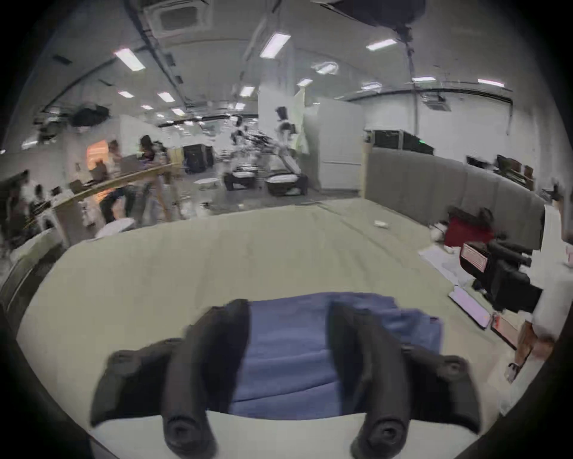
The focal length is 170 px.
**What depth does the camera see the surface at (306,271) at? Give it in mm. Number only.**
423

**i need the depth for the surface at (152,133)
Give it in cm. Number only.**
528.9

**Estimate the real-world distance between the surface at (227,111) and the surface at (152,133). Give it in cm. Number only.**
368.3

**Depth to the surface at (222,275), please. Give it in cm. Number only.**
40.4

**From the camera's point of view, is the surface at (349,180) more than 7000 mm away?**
no

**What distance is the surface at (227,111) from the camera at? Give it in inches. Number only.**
250.9

